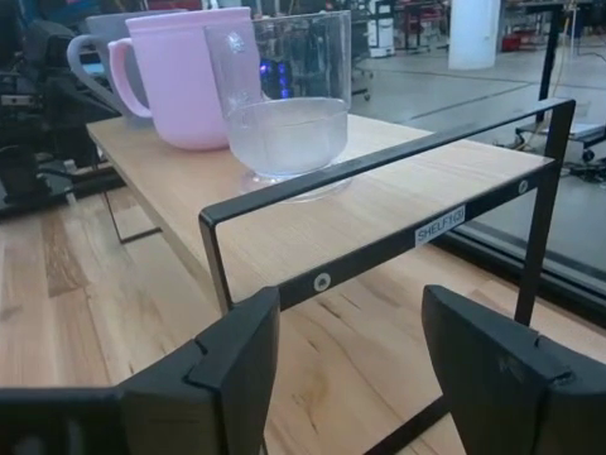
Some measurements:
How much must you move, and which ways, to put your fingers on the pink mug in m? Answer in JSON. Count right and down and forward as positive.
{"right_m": -0.102, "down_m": -0.076, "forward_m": 0.186}
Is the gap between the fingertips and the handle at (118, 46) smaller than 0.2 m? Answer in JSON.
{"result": false}
